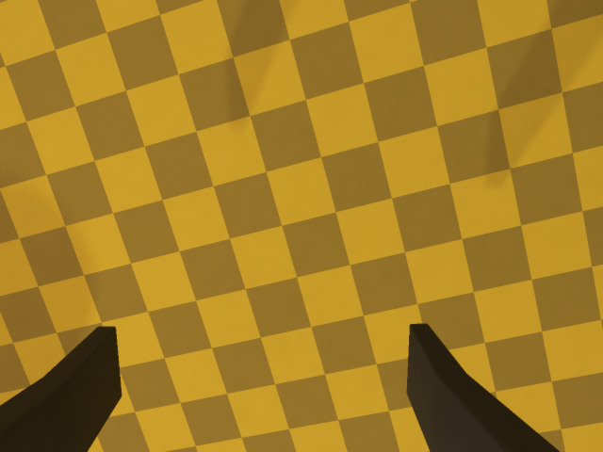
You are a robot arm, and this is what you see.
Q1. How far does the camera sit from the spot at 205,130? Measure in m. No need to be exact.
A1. About 0.18 m from the camera.

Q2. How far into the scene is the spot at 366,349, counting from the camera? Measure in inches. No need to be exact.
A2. Looks like 8 in.

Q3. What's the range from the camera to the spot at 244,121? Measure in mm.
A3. Maybe 177 mm.

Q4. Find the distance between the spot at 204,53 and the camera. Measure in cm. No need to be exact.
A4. The spot at 204,53 sits about 17 cm away.

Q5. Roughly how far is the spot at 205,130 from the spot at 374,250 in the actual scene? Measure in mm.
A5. It's about 73 mm.

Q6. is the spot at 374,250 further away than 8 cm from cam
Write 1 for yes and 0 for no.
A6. 1

